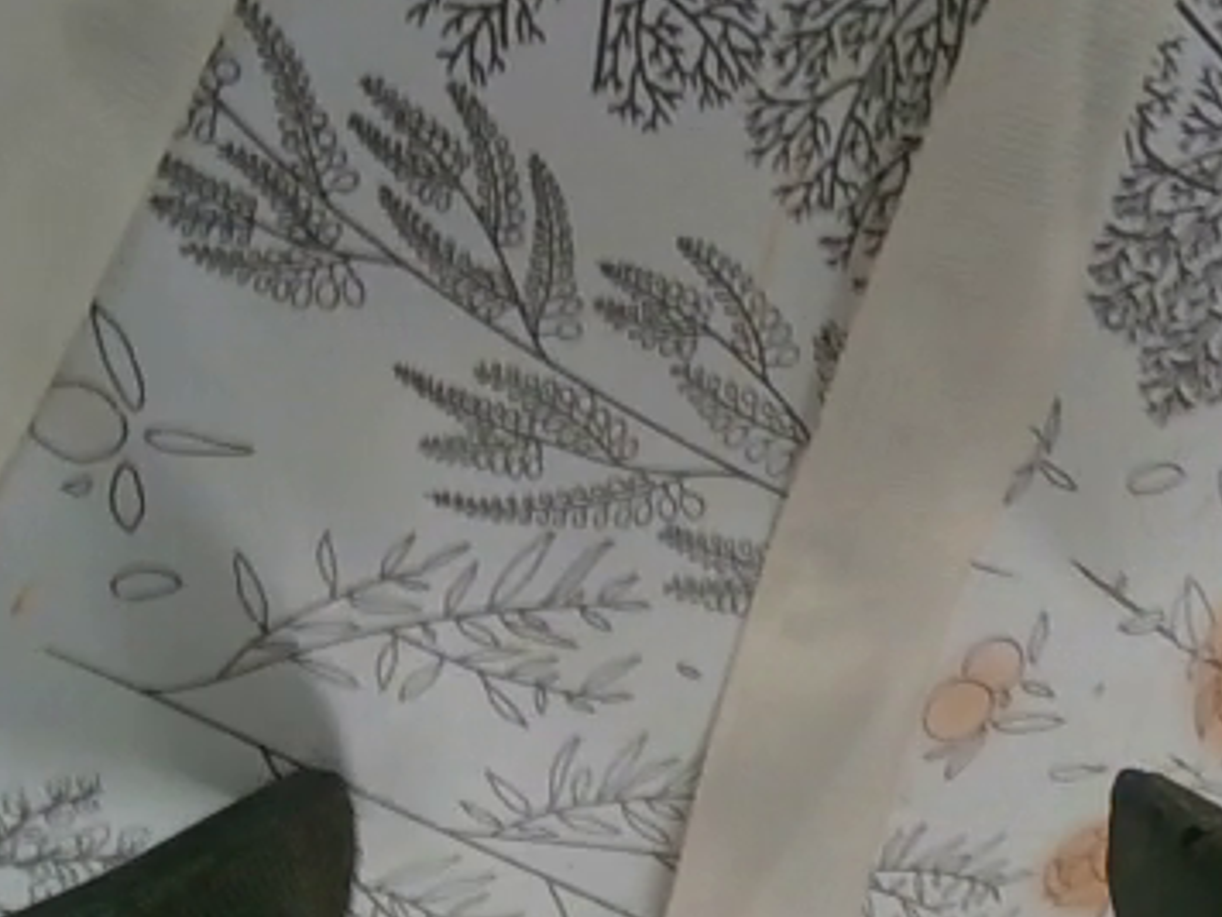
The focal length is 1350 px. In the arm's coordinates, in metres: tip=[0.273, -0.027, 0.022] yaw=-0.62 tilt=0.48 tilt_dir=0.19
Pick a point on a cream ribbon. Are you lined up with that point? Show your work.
Cream ribbon: at (973, 310)
Going straight down, the gripper lands at: (682, 723)
Error right in the image ~ 0.032 m
Error up in the image ~ 0.048 m
Image right, in the arm's axes = (cos(yaw), sin(yaw)) = (cos(-0.62), sin(-0.62)) = (0.814, -0.581)
Image up, in the arm's axes = (-sin(yaw), cos(yaw)) = (0.581, 0.814)
Move = error right * image right + error up * image up = 0.032 * (0.814, -0.581) + 0.048 * (0.581, 0.814) = (0.054, 0.020) m
Goal = tip + move = (0.273, -0.027) + (0.054, 0.020) = (0.327, -0.007) m
Length of the move = sqrt(0.054**2 + 0.020**2) = 0.058 m
Lined up (within 0.02 m)? 0.058 >= 0.02, so no
